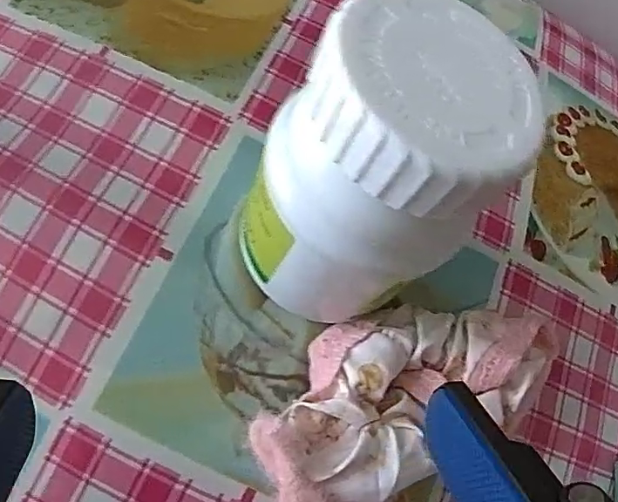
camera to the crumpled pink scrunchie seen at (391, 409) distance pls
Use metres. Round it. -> About 0.16 metres.
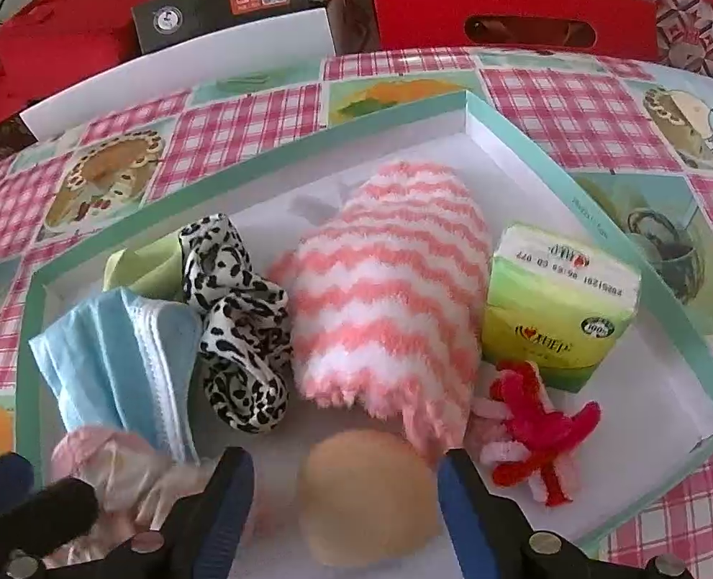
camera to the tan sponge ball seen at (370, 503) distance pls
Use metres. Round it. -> About 0.11 metres.
